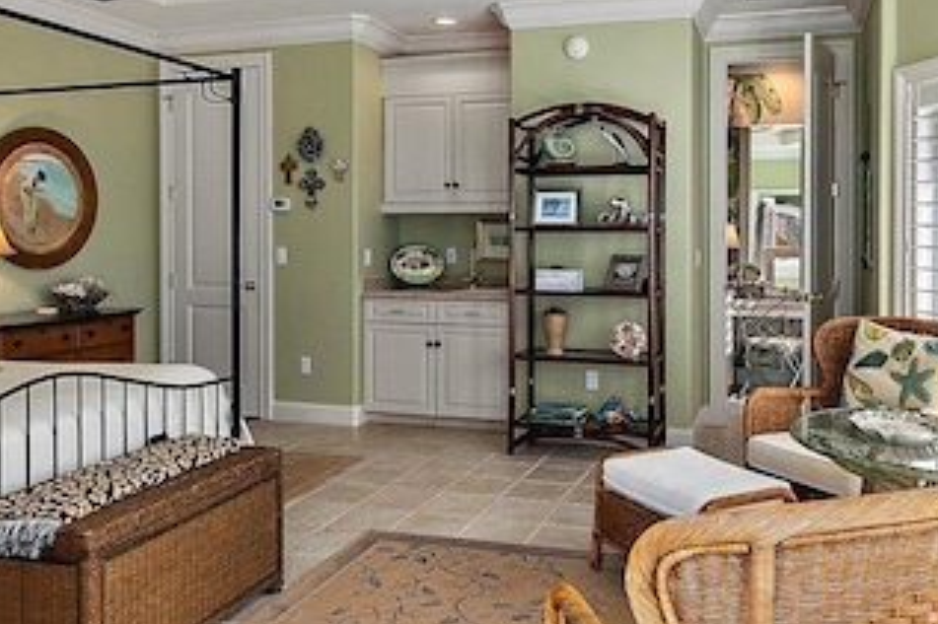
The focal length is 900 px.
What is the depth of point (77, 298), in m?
5.270
